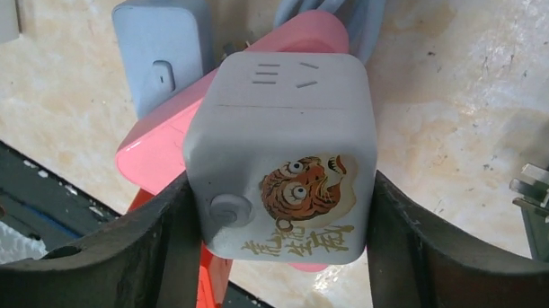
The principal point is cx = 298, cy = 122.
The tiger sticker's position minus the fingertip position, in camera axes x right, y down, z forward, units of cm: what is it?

(0.6, -0.1, -3.8)

